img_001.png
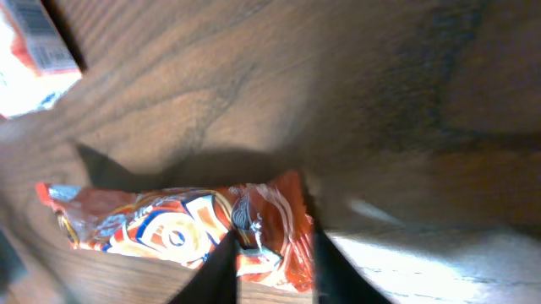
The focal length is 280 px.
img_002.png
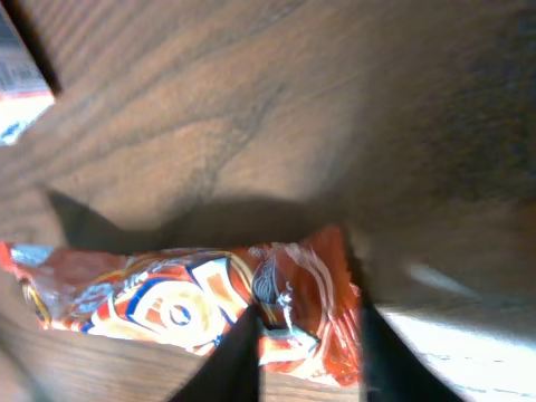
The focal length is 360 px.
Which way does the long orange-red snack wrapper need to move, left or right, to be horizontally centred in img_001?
right
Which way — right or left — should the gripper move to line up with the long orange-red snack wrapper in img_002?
left
